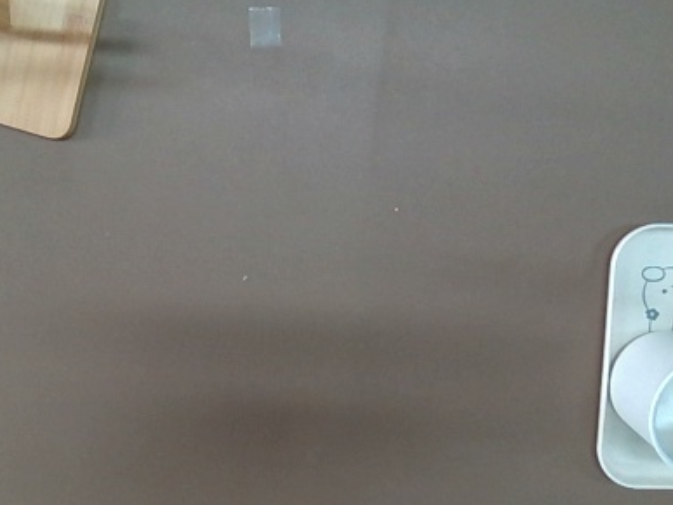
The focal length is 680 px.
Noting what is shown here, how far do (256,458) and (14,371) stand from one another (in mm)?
215

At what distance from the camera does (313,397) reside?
0.554 metres

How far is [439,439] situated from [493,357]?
0.082m

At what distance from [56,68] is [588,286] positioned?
453mm

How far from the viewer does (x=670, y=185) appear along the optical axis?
545mm

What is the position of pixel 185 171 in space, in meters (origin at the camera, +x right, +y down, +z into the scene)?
(-0.120, -0.064, 0.531)

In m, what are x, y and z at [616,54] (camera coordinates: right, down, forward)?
(0.214, -0.151, 0.533)

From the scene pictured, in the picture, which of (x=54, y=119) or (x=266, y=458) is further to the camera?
(x=266, y=458)

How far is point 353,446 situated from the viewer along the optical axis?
55.9 cm

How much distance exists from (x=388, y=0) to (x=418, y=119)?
9.2cm

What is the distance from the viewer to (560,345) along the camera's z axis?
556 millimetres

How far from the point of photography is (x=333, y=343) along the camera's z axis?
55.0cm

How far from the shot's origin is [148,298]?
541 millimetres

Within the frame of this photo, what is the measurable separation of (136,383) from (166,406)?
0.031 meters

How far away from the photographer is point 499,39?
0.529 meters

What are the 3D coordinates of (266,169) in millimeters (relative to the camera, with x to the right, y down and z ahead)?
(-55, -65, 533)

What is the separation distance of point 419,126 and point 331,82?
7.7 centimetres

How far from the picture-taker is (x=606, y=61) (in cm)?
53.4

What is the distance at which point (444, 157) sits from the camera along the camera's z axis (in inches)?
21.14

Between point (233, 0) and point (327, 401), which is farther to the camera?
point (327, 401)
